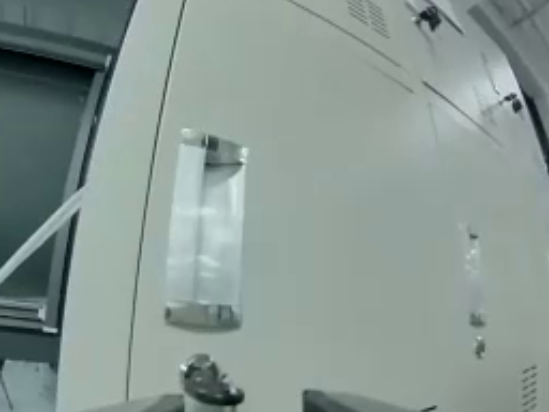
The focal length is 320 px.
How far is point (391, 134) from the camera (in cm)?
27.8
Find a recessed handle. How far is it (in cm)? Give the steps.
Location: (206, 230)
Edge pixels: (170, 229), (243, 232)
Apparent span = √((243 − 170)² + (232 − 229)²) = 73 px
True span ≈ 4.0 cm
Depth = focal length × true span / apparent span = 320 × 4.0 / 73 = 17.5 cm
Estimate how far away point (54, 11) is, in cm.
94.9
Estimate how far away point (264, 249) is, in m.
0.186
